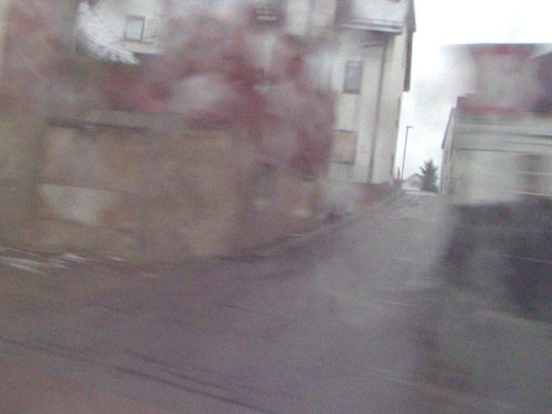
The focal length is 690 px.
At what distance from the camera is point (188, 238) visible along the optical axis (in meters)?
10.6

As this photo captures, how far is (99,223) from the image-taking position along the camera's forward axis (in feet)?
35.8

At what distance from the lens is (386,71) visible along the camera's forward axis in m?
28.0

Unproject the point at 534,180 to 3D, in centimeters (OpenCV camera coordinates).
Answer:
(358, -36, 961)

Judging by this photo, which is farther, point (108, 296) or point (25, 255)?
point (25, 255)

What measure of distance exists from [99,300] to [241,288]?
189 cm

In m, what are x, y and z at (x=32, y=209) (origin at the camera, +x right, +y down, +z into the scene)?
(-3.95, 0.03, 11.04)

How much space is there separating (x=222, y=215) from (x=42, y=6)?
14.8ft

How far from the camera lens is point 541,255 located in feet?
15.9

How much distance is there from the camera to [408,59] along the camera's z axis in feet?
18.3

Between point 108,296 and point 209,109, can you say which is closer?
point 108,296

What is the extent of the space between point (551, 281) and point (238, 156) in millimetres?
7102

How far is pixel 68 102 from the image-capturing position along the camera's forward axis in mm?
11050

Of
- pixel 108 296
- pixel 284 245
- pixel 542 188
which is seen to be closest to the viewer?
pixel 108 296

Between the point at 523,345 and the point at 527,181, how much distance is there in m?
5.28

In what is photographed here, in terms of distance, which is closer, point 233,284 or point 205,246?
point 233,284

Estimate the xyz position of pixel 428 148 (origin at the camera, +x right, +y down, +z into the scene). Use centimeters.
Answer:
(126, -47, 575)

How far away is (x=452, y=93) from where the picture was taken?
566cm

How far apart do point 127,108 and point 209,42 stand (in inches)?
65.5

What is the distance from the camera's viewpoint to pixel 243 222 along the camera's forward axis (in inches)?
460

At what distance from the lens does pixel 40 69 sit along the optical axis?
1110cm

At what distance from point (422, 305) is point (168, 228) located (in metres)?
4.09

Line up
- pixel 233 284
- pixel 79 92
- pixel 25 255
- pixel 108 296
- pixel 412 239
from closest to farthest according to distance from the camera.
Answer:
pixel 108 296 → pixel 233 284 → pixel 25 255 → pixel 79 92 → pixel 412 239
